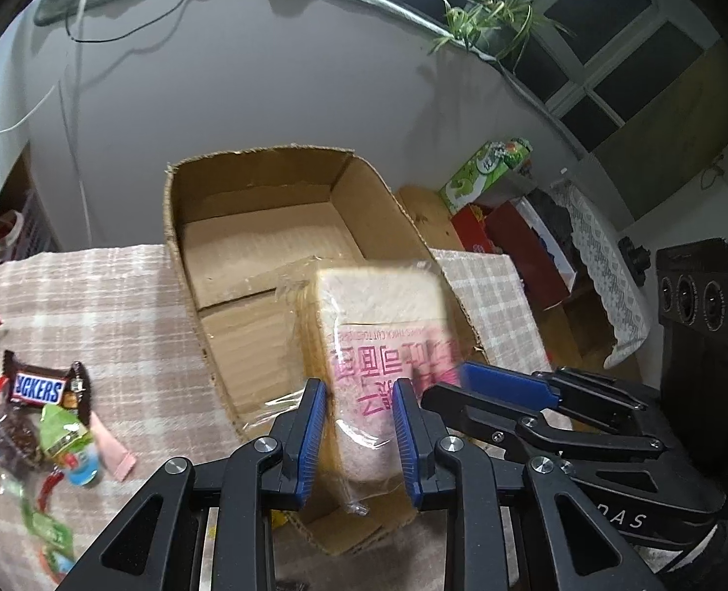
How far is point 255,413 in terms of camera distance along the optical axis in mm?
174

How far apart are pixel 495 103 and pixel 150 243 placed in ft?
3.209

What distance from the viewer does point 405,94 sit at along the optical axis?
0.537 meters

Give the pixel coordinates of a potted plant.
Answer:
(493, 19)

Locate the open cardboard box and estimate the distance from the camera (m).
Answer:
(267, 258), 0.228 m

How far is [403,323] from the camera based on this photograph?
0.139 metres

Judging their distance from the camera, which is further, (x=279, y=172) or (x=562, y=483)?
(x=279, y=172)

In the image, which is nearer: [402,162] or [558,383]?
[558,383]

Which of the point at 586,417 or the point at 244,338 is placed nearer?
the point at 586,417

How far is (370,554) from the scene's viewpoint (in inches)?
6.26

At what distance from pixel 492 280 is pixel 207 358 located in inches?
13.87

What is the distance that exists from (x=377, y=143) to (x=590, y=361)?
1.265 metres

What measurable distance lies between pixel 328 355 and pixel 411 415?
1.72 inches

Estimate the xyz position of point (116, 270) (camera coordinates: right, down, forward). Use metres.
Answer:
(-0.184, -0.022, 0.168)

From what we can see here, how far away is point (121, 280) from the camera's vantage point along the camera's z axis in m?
0.168

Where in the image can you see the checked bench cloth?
[96,297]

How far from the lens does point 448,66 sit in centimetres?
48.0

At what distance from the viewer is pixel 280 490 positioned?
62mm

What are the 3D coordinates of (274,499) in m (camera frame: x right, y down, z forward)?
(-0.023, 0.051, 0.061)

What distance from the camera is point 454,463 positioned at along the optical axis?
0.226 feet
